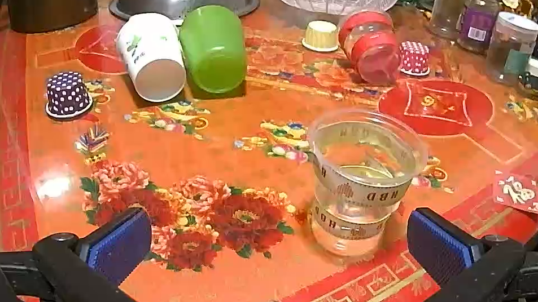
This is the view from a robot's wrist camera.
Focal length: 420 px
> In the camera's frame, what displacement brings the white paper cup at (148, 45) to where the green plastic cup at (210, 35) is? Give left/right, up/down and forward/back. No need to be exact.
Right by 0.06 m, then up by 0.01 m, then forward by 0.02 m
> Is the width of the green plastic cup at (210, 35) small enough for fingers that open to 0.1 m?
Yes
